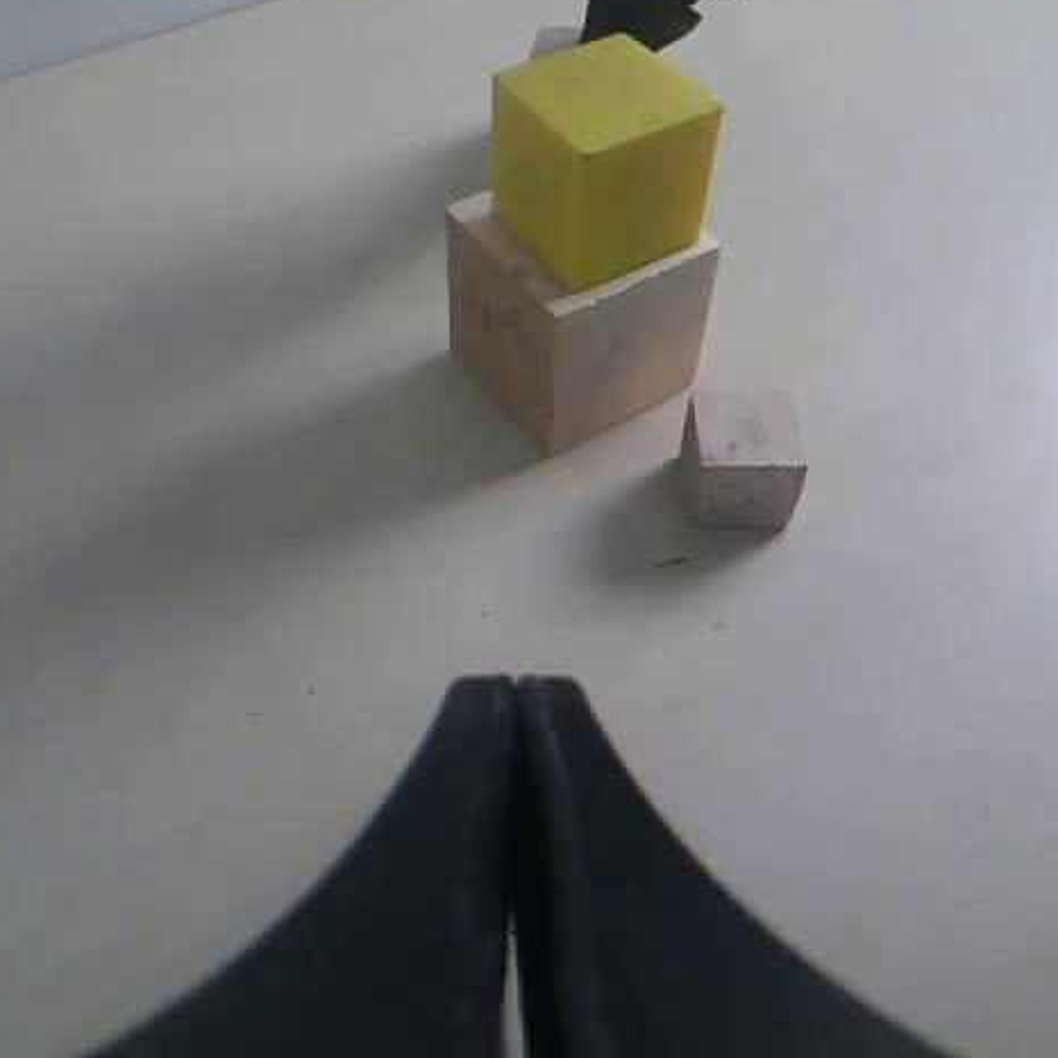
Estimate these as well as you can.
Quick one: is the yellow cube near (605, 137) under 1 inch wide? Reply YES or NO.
NO
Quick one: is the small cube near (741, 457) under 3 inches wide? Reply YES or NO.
YES
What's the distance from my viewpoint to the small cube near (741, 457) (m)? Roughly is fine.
From the lens, the small cube near (741, 457) is about 0.42 metres away.
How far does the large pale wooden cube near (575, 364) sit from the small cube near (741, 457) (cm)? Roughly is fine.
The small cube near (741, 457) and the large pale wooden cube near (575, 364) sit about 7 centimetres from each other.
